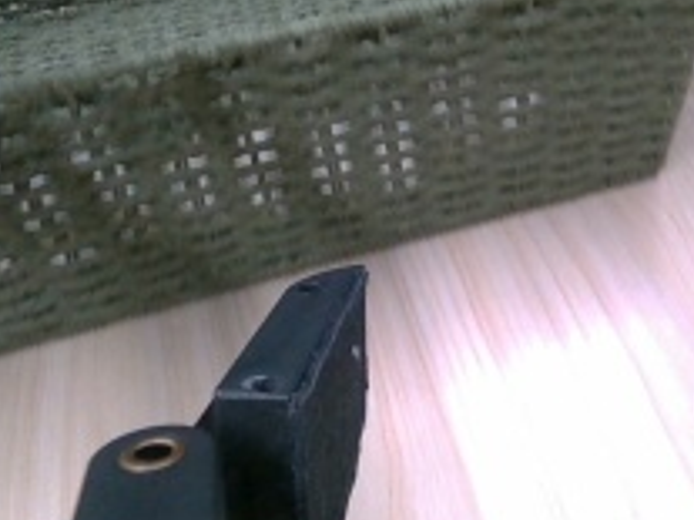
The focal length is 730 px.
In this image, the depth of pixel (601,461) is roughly 25.6 centimeters.
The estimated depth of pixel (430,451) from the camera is 26.9 centimeters.
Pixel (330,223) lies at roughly 31.7 centimeters from the camera.
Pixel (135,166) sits 27.1 centimeters from the camera.
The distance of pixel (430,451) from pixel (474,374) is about 3.7 centimeters.
